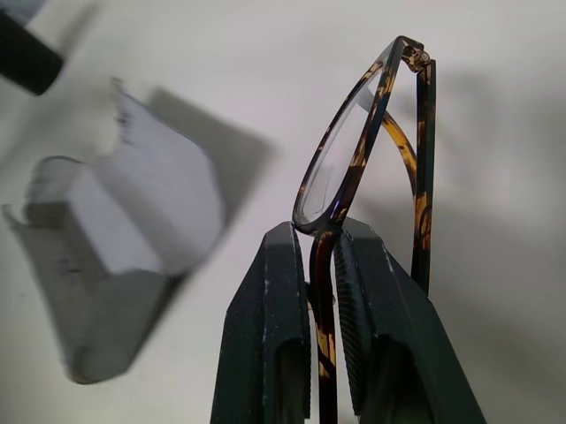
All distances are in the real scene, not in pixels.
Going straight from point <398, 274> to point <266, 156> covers 0.12 m.
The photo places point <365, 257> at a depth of 0.07 m.
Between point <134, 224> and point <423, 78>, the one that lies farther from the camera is point <134, 224>.
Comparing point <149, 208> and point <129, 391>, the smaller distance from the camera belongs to point <129, 391>.
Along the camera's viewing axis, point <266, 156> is 0.17 m out.
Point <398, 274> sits 0.07 m from the camera.
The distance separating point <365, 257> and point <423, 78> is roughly 0.07 m.
